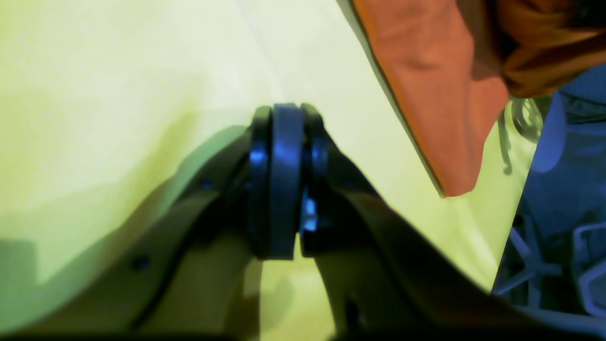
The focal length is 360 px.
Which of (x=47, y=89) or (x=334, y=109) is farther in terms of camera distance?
(x=334, y=109)

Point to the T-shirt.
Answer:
[427,43]

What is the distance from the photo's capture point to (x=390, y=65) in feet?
0.626

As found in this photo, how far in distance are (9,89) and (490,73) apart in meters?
0.272

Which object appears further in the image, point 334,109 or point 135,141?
point 334,109

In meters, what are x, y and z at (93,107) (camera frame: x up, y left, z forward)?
(0.018, 0.060, 0.099)

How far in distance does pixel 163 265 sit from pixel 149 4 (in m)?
0.089

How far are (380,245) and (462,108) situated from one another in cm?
18.3

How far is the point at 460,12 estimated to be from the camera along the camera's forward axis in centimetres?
22.9

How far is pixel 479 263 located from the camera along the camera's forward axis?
245 mm

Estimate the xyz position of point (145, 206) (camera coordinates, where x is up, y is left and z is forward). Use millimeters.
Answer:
(-11, 47, 107)

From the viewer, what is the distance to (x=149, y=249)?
66 millimetres

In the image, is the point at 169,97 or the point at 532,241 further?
the point at 532,241

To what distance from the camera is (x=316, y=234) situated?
0.327 feet

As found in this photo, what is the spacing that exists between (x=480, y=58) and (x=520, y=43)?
36 millimetres

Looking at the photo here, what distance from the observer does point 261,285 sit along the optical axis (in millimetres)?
132

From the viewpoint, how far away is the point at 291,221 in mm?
102

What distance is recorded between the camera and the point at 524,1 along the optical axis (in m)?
0.236
